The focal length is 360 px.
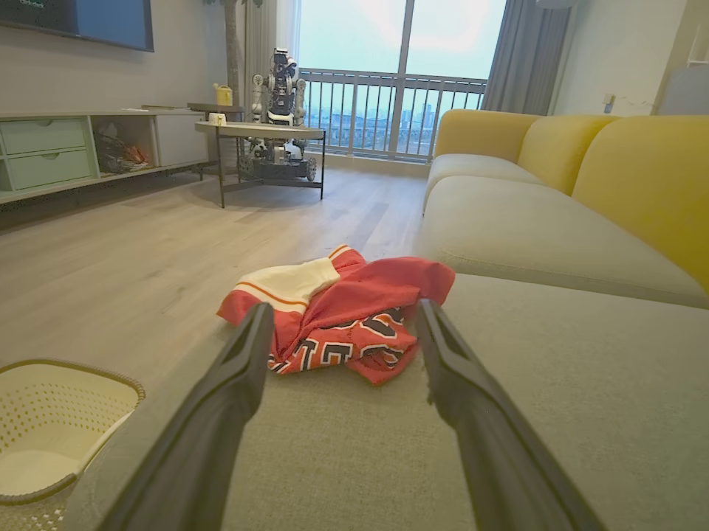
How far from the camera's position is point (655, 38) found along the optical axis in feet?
5.75

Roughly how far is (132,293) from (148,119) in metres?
1.61

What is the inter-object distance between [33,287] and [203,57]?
2.74 metres

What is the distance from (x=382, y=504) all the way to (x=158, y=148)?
8.670 feet

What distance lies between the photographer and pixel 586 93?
2.54 meters

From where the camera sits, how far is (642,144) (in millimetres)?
1162

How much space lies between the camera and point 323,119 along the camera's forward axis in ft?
13.90

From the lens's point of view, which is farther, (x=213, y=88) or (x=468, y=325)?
(x=213, y=88)

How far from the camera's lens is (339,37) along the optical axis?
154.77 inches

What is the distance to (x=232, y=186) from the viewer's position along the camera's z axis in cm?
226.1

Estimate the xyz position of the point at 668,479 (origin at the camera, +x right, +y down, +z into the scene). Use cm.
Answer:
(22.6, 15.4, 24.8)

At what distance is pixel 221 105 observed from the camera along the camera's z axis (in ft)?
9.80

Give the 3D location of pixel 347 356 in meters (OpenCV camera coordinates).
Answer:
(-0.006, 0.078, 0.307)

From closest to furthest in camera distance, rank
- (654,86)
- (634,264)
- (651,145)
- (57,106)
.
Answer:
(634,264) → (651,145) → (654,86) → (57,106)

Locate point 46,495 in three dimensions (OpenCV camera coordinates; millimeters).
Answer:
(-384, 288, 408)

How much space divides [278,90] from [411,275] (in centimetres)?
292.8

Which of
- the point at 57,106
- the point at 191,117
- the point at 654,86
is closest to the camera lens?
the point at 654,86

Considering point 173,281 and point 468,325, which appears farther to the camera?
point 173,281

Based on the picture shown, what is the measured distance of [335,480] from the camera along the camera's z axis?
9.43 inches

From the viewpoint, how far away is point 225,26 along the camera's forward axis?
3.30m

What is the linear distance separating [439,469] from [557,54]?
13.353 feet

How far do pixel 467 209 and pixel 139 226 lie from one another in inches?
62.59
